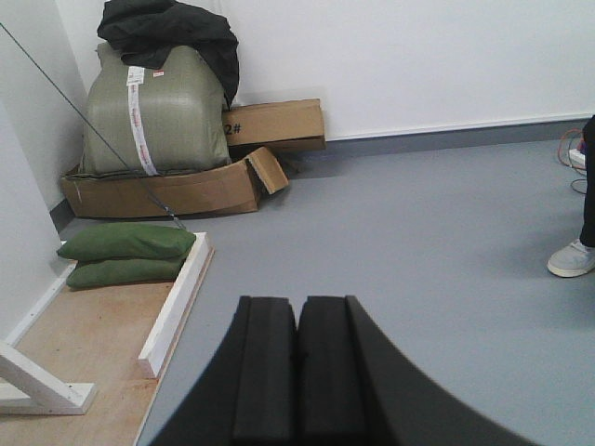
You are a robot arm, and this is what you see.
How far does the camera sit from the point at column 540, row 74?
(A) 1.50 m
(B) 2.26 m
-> (B)
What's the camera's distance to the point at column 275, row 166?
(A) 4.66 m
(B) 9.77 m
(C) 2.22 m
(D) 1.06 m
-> (C)
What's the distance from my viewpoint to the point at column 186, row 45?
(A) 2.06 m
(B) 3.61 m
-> (A)
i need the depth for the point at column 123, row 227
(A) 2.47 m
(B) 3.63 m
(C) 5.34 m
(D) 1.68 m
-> (D)
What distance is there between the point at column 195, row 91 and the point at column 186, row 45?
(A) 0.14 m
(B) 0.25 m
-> (B)
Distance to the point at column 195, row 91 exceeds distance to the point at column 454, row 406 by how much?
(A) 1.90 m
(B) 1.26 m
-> (A)
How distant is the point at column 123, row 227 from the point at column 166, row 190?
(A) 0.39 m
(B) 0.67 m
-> (A)
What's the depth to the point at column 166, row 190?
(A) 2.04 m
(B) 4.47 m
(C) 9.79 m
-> (A)
